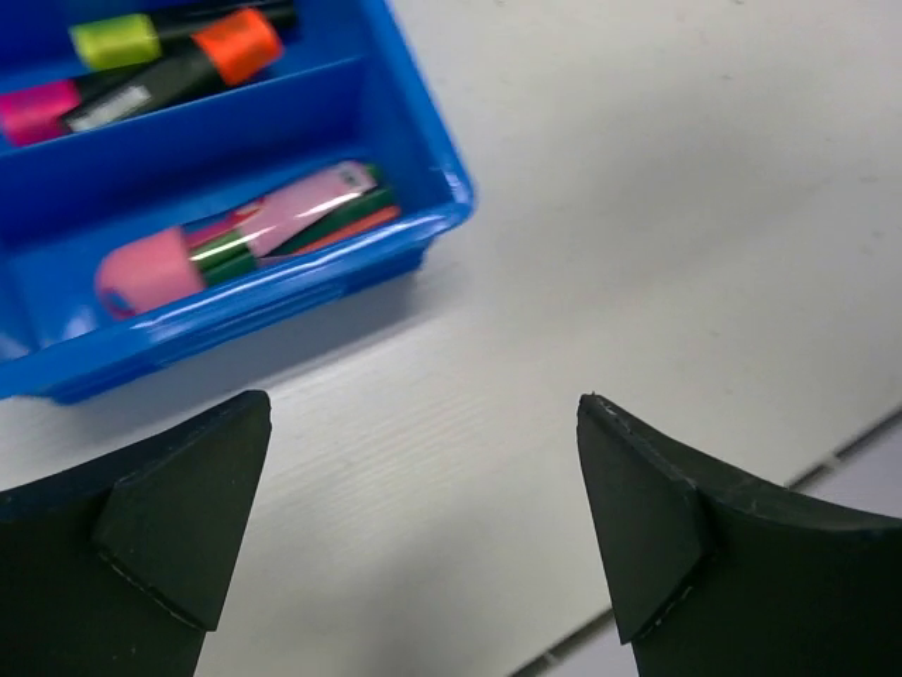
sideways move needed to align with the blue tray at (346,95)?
Roughly 1.6 inches to the left.
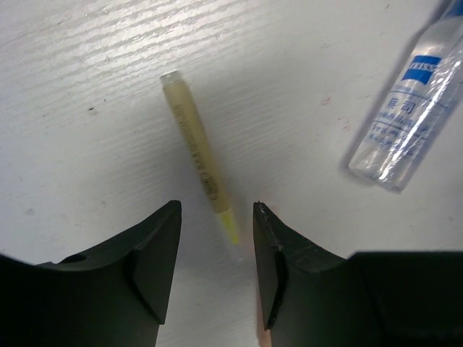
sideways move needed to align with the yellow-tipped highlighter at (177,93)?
Roughly 0.8 inches to the left.
